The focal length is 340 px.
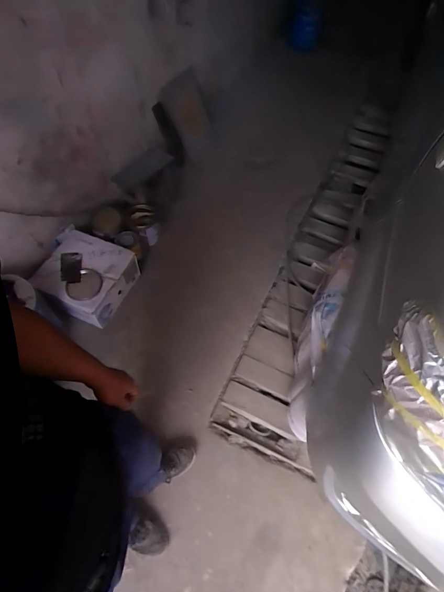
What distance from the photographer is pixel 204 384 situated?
4.653ft

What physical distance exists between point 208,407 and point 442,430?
1008mm

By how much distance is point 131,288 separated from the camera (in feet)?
5.220

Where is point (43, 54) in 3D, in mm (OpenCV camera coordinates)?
(-545, -738, 1029)

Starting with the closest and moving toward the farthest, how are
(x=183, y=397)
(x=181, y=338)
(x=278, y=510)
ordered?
(x=278, y=510)
(x=183, y=397)
(x=181, y=338)

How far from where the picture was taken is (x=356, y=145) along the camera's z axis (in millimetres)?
2323

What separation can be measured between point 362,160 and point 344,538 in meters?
2.087

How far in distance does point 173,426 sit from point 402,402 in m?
1.011

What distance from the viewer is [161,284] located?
165.2 centimetres

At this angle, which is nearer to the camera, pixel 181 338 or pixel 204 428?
pixel 204 428

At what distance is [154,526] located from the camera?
1.113 metres

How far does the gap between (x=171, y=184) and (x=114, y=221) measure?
15.53 inches

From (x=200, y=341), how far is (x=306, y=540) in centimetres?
83.7

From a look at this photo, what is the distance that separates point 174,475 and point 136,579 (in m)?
0.318

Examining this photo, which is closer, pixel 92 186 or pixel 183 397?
pixel 183 397

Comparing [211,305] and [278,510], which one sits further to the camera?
[211,305]

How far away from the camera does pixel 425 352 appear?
452mm

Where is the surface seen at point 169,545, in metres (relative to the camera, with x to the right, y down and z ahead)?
(-0.175, 0.839, 1.132)

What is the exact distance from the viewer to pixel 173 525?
1.162m

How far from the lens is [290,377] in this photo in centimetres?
144.1

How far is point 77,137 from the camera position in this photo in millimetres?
1377

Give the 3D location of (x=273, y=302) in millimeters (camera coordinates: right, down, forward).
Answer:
(254, 30, 1657)

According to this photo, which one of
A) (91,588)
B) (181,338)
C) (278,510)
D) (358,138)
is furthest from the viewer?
(358,138)
